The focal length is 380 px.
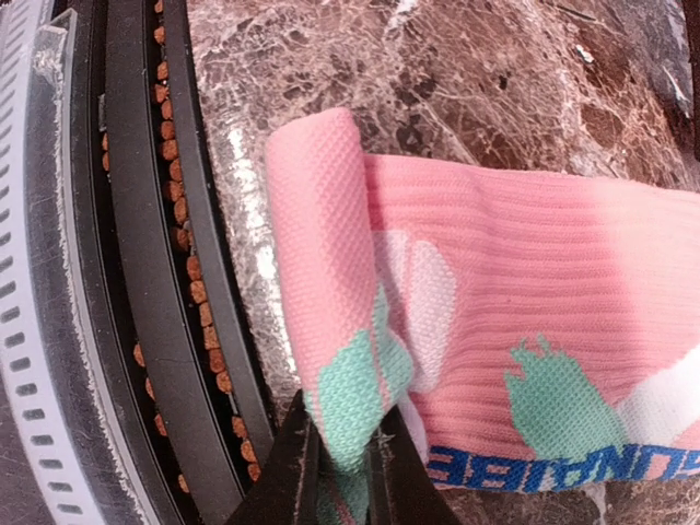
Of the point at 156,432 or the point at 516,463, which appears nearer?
the point at 516,463

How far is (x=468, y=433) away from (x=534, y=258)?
46 mm

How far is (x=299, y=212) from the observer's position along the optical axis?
0.231 feet

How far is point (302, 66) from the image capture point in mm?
111

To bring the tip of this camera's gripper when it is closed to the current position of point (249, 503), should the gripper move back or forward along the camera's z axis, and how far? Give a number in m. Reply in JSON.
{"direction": "back", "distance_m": 0.038}

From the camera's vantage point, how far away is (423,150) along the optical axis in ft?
0.344

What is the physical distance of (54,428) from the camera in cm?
11.0

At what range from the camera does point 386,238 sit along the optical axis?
0.268 ft

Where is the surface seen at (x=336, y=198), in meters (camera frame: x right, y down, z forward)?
(-0.001, -0.012, 0.071)

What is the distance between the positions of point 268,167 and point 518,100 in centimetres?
8.3

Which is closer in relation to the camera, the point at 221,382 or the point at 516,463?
the point at 516,463

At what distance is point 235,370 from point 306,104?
84 mm

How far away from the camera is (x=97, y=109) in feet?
0.393

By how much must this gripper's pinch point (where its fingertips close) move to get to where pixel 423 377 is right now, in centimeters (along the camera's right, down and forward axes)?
(1.8, -0.4, 0.2)

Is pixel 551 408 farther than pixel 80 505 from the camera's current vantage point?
No

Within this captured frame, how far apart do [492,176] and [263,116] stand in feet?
0.235

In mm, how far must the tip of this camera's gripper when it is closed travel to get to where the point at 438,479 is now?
36

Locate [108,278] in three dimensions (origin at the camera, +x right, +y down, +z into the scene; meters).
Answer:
(-0.081, 0.005, 0.115)

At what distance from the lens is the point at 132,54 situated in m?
0.119

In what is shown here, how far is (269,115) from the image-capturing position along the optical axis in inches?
4.36

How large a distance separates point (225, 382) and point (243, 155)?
72mm

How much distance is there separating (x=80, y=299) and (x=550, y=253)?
14.8 cm

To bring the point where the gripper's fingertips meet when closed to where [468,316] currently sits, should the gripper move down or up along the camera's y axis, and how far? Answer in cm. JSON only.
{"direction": "up", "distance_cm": 1.8}

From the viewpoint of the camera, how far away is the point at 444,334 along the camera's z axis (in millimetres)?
81

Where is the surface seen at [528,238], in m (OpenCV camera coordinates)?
(0.045, -0.006, 0.082)
